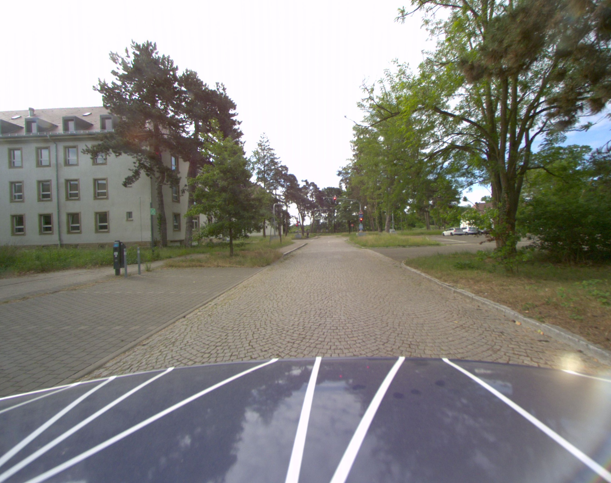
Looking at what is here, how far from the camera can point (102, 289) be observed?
8526 millimetres

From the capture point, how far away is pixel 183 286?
874cm

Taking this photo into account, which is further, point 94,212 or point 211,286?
point 94,212

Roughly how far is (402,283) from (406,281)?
514 mm

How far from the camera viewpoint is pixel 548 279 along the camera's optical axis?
6.35 m

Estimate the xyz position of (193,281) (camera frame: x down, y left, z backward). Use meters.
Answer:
(1.49, 4.21, -9.72)

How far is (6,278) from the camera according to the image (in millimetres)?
10368

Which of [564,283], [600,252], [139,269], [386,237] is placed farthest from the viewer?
[386,237]

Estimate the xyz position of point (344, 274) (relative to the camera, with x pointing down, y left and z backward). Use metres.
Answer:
(1.25, -1.53, -9.28)

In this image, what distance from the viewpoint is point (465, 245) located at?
71.5 ft

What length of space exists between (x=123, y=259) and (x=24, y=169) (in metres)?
29.2

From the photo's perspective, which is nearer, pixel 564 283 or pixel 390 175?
pixel 564 283

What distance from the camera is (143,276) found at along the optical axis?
10.9m

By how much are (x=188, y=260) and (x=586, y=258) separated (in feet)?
56.9

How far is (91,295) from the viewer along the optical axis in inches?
306

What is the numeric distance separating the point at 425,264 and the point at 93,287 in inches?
474

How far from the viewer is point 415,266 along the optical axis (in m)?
9.86

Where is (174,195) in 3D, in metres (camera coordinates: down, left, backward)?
(-5.50, 15.28, -29.92)

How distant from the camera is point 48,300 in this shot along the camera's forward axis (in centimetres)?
733

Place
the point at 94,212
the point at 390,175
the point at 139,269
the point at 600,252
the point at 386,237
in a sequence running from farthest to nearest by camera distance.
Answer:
the point at 94,212 > the point at 386,237 > the point at 139,269 > the point at 390,175 > the point at 600,252

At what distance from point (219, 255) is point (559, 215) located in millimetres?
17060

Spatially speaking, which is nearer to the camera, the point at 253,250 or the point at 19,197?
the point at 253,250

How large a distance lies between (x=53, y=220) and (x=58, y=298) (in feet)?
90.0
